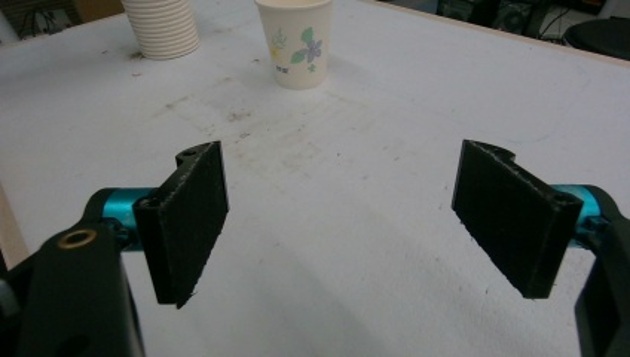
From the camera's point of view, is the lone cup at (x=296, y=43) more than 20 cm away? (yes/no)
Yes.
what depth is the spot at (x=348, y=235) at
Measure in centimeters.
Depth: 19.9 cm.
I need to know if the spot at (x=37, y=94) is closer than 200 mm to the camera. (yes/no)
No.
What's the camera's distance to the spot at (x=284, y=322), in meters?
It's about 0.163 m away.
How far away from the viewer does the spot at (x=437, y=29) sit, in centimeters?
Looks like 42.4 cm.
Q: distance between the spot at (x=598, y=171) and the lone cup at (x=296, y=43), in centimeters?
Straight line: 25.5 cm.
